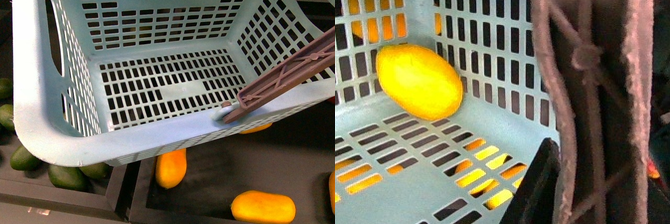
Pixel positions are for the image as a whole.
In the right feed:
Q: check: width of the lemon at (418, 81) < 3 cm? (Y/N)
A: N
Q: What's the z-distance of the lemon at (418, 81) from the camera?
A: It's about 31.6 cm away.
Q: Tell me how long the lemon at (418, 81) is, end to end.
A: It's about 7.9 cm long.
